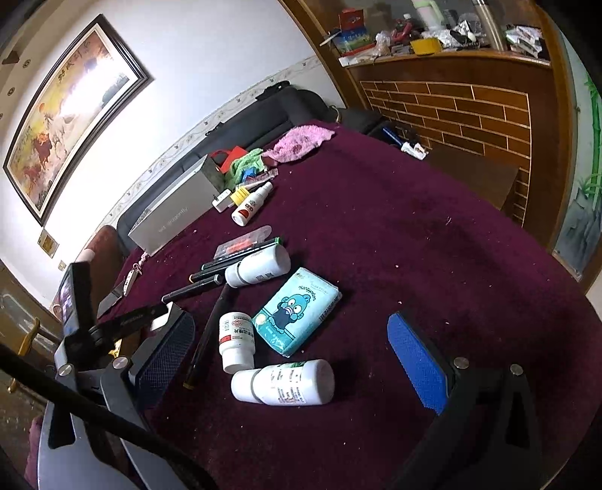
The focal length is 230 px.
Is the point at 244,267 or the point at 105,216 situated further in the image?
the point at 105,216

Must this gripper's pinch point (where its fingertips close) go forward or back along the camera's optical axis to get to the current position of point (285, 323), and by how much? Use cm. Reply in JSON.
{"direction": "forward", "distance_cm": 6.2}

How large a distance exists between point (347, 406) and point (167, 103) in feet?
6.108

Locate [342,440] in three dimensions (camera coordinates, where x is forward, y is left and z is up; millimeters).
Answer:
(114, -36, -131)

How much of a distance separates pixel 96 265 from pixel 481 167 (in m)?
2.205

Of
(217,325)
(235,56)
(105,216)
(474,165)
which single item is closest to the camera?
(217,325)

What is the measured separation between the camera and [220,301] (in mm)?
265

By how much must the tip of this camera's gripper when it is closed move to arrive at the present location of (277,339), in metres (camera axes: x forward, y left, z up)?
(0.054, 0.011, -0.040)

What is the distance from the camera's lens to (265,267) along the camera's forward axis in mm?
245

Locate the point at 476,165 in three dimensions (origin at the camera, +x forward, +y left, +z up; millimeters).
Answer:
(540, -614, 270)

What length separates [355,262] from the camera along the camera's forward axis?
218 millimetres

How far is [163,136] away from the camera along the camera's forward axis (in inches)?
54.88

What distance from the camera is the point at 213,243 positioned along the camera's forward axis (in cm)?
41.1

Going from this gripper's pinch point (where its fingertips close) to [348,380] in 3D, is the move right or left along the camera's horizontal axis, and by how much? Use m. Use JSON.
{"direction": "right", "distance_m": 0.042}

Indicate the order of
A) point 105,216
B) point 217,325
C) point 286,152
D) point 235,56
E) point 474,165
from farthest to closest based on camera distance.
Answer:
point 105,216 → point 235,56 → point 474,165 → point 286,152 → point 217,325

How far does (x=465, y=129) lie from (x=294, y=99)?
3.584ft

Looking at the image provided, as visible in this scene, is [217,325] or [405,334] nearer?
[405,334]

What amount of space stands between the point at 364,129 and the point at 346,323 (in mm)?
1068

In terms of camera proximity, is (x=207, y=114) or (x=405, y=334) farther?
(x=207, y=114)

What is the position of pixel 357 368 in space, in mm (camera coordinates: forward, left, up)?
(149, -50, -88)

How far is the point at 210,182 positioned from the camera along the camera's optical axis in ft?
1.657

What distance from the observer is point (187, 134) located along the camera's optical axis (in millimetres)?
1444

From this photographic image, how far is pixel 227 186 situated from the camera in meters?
0.577

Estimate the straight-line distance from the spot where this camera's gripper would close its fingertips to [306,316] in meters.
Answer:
0.060

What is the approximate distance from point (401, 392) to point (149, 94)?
1.939 metres

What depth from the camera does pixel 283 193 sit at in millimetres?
396

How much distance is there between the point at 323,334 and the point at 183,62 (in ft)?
6.048
